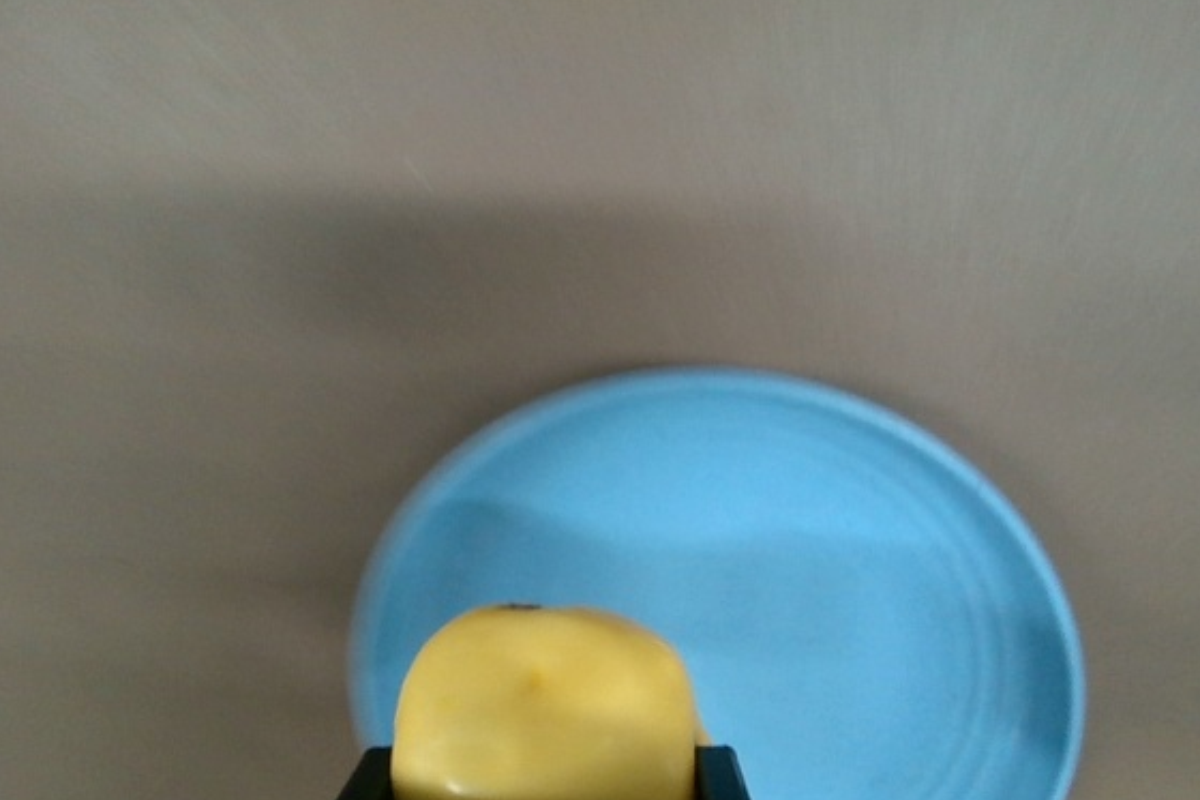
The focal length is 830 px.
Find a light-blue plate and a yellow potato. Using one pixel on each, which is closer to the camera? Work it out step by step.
Light-blue plate: pixel (860, 603), depth ≈ 22.7 cm
Yellow potato: pixel (549, 732), depth ≈ 12.8 cm
Comparison: 12.8 < 22.7
Closer to the camera: yellow potato
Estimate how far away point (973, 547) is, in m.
0.216
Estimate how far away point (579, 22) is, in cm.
19.7
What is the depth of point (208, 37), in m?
0.209
